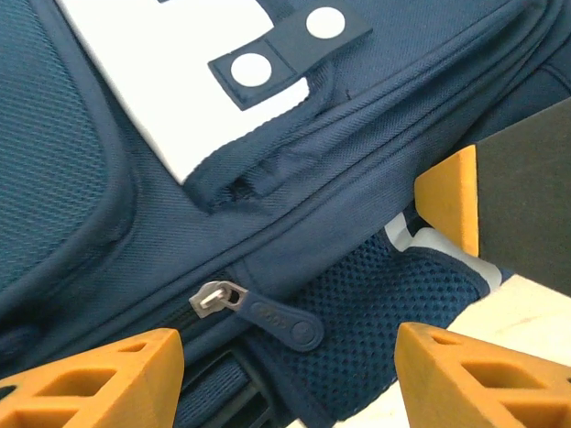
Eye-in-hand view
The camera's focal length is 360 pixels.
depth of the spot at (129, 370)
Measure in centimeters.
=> 7 cm
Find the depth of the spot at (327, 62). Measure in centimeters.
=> 13 cm
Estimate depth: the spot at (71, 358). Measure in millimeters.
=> 74 mm
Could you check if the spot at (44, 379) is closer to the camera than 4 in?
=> yes
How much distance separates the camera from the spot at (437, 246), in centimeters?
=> 13 cm
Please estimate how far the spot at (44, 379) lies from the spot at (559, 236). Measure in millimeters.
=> 123 mm
